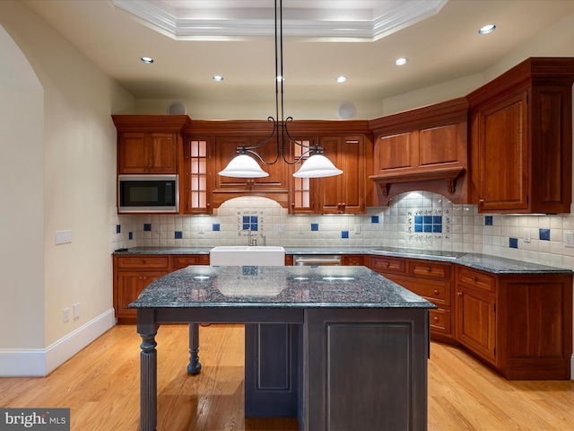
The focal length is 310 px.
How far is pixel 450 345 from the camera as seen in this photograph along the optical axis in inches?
125

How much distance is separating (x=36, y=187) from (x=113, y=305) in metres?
1.72

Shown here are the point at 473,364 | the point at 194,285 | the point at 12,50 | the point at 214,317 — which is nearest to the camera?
the point at 214,317

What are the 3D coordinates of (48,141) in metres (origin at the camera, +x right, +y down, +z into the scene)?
(-2.03, -0.63, 2.63)

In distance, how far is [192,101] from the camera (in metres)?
4.26

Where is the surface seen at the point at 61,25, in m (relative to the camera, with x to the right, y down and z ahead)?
(-1.93, -1.63, 2.64)

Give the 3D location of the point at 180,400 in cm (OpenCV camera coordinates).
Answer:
(-76, 132, 220)

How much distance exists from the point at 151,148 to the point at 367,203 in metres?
2.81

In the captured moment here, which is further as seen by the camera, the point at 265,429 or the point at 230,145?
the point at 230,145

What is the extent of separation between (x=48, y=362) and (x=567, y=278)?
429 cm

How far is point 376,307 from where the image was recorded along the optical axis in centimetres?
151

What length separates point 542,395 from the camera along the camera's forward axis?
2289 millimetres

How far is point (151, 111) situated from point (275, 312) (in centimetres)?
378

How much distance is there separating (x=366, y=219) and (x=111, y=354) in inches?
131

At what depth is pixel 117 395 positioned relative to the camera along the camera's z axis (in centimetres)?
228

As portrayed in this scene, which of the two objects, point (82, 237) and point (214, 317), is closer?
point (214, 317)

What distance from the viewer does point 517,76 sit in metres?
2.52

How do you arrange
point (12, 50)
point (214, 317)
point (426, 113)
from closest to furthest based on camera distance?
point (214, 317) → point (12, 50) → point (426, 113)

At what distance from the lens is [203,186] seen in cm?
401

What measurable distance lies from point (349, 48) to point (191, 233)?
298 cm

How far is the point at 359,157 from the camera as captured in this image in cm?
398

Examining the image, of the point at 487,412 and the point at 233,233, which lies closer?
the point at 487,412

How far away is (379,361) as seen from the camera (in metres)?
1.54
